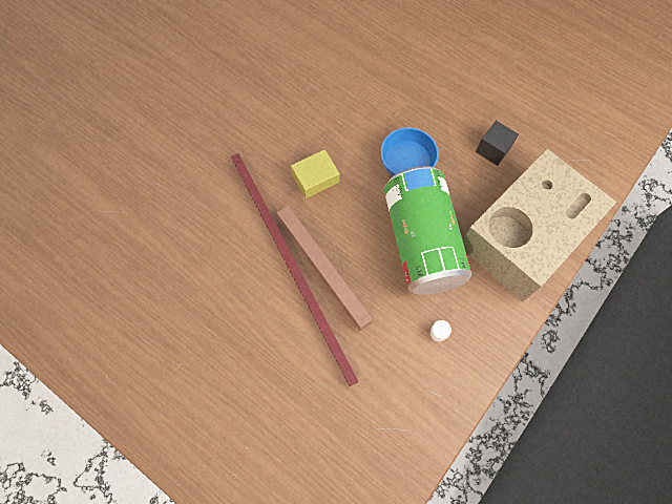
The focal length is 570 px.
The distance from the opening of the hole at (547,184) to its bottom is 0.9 cm.
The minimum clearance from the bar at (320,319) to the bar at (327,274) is 0.6 cm.
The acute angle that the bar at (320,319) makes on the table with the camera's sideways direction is 62°.
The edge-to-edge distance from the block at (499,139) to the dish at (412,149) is 5.0 cm.
